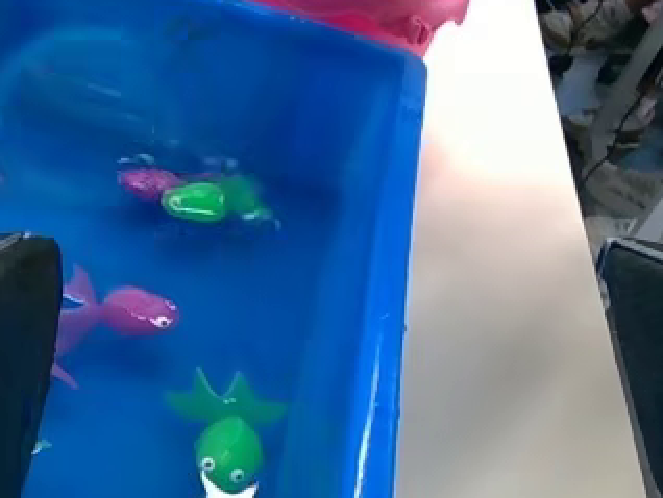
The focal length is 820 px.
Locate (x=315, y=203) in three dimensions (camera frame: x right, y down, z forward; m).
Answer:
(-0.007, -0.017, 0.316)

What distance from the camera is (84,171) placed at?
29.2cm

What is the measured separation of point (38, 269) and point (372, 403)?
3.53 inches

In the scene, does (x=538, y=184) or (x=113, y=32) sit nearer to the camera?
(x=113, y=32)

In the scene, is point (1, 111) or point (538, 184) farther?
point (538, 184)

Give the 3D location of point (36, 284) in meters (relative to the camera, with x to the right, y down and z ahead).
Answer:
(-0.032, 0.004, 0.087)

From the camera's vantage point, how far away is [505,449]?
10.55 inches

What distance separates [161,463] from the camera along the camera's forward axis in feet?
0.657

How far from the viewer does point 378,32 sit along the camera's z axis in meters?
0.309

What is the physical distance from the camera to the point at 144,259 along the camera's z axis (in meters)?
0.265

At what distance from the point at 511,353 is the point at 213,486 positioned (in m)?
0.151

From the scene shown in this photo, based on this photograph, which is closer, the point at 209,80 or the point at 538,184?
the point at 209,80

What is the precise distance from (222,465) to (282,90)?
0.481ft

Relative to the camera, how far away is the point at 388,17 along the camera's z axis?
0.308 meters

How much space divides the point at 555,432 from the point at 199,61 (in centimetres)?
18.1

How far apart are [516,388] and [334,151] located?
10.9 cm

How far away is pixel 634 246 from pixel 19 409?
0.070 meters

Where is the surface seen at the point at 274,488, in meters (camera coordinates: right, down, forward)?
(-0.015, 0.061, 0.205)

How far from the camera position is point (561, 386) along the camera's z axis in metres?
0.308

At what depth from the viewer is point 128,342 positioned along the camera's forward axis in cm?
22.9

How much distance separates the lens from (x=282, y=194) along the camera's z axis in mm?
315
